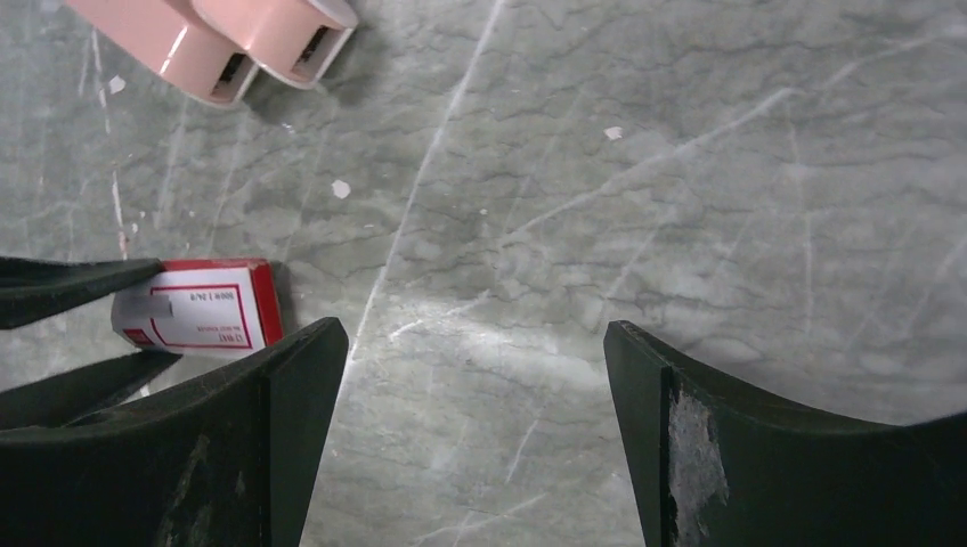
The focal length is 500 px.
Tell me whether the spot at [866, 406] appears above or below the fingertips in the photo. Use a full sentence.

In the photo, the spot at [866, 406] is below the fingertips.

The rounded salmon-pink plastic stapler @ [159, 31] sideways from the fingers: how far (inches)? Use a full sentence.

Seen from the wrist camera, the rounded salmon-pink plastic stapler @ [159, 31] is offset from the fingertips by 3.8 in to the left.

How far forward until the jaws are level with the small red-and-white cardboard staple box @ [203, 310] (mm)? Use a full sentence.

The gripper's remaining advance to be level with the small red-and-white cardboard staple box @ [203, 310] is 31 mm.

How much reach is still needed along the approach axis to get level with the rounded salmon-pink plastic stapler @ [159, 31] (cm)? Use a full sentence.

The remaining forward travel before the fingers are even with the rounded salmon-pink plastic stapler @ [159, 31] is 6.9 cm.

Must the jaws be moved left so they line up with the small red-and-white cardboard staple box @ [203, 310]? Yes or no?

yes

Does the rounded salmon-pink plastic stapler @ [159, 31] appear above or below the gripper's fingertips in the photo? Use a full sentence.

The rounded salmon-pink plastic stapler @ [159, 31] appears above the gripper's fingertips in the photo.

